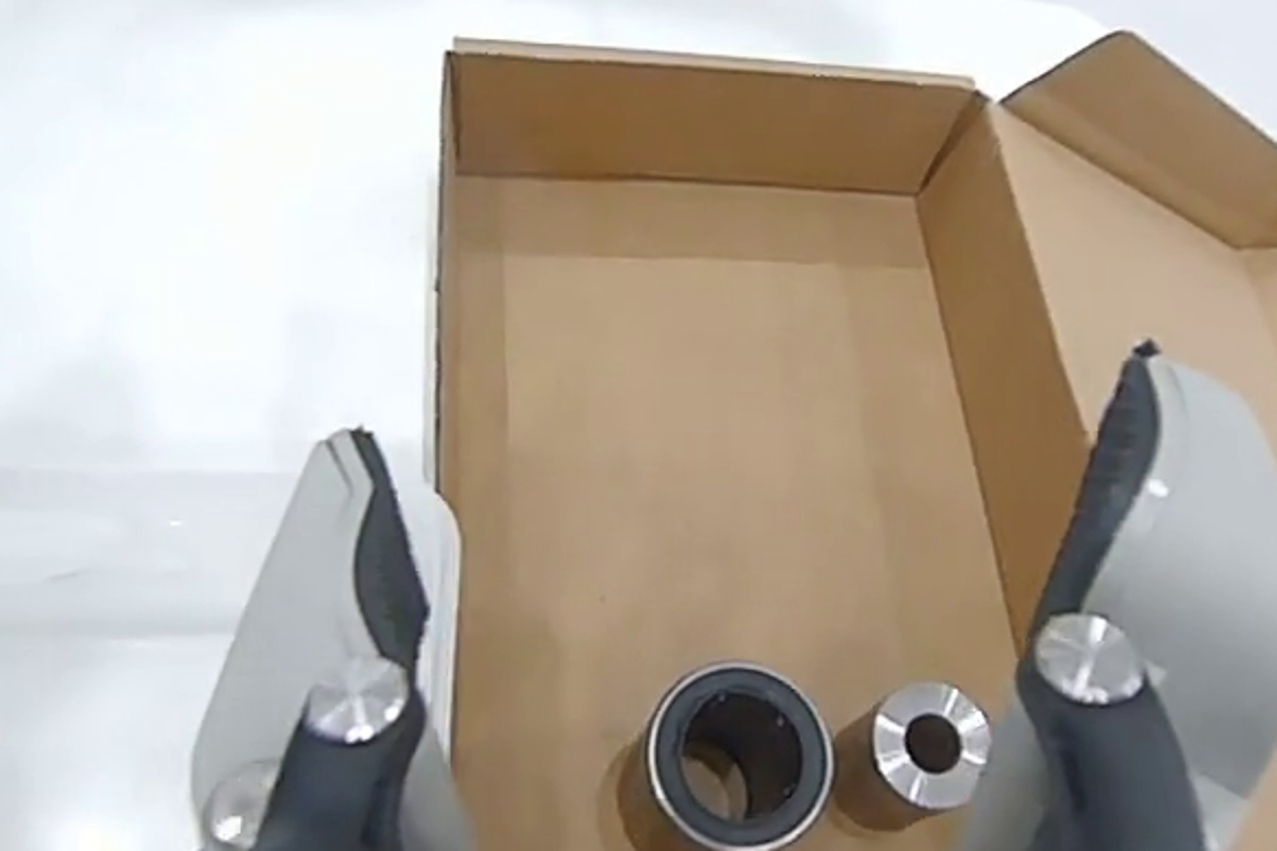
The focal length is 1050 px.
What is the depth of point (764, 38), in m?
0.508
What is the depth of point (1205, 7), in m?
1.679
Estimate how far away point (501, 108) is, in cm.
40.1
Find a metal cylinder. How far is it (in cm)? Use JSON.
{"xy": [912, 758], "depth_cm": 33.1}
